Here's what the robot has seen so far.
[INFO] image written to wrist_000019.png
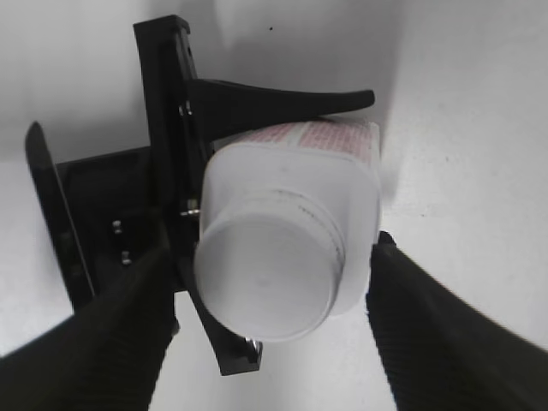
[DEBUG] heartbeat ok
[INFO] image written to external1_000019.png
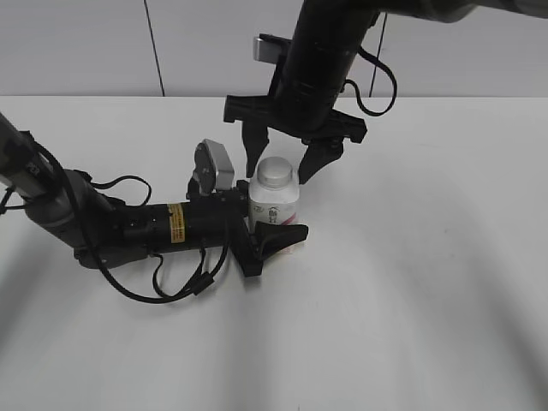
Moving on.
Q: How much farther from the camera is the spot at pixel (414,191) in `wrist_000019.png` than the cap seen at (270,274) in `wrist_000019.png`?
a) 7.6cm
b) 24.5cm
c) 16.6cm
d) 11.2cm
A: d
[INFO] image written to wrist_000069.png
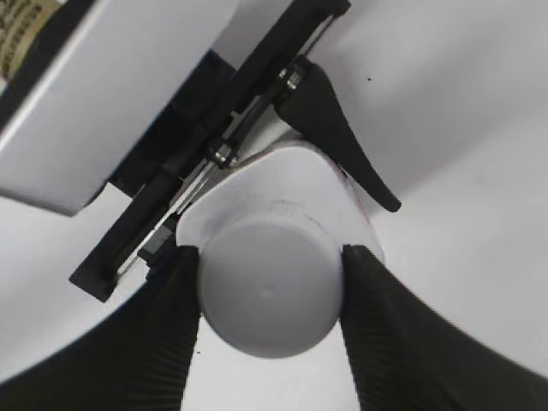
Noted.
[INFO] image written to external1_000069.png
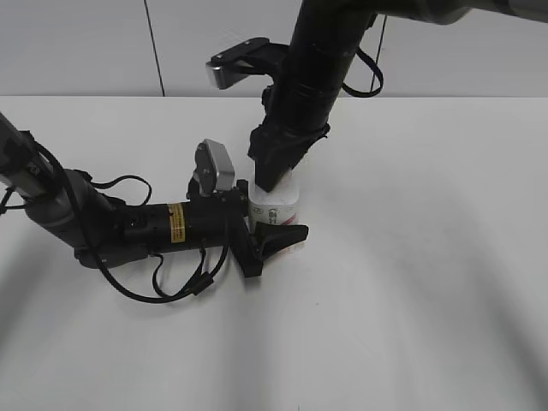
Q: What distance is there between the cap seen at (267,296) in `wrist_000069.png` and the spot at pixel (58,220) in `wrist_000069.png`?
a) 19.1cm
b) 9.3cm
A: a
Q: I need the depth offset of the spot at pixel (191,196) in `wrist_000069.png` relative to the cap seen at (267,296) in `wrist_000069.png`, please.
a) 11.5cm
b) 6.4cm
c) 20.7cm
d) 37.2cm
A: b
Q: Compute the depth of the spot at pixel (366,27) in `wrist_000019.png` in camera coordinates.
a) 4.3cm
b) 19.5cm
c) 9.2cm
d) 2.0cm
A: b
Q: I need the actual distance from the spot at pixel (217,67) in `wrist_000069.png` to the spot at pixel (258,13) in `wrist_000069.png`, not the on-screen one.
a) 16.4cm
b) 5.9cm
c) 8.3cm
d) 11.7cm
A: c
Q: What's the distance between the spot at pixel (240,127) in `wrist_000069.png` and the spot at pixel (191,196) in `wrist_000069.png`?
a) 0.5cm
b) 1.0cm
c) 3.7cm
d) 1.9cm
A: c
